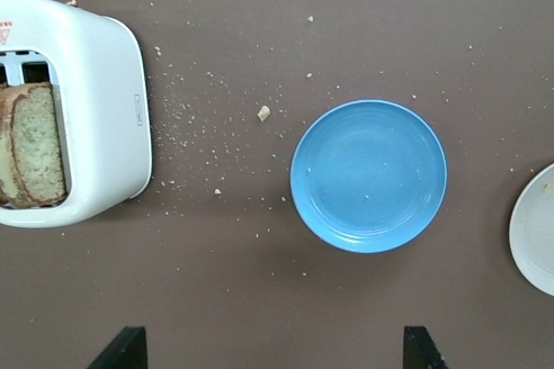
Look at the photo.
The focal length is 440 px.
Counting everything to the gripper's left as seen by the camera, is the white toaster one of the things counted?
yes
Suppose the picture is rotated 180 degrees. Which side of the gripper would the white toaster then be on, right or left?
right
